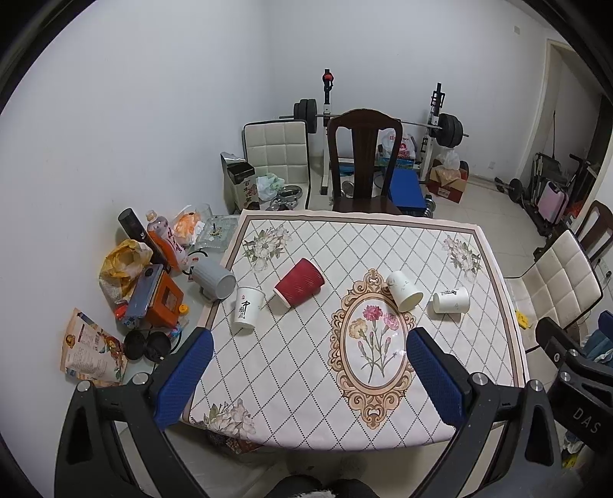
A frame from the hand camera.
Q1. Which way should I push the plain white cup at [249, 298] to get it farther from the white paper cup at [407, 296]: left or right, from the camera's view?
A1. Left.

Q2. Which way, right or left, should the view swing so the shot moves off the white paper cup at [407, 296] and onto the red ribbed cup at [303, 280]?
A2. Left.

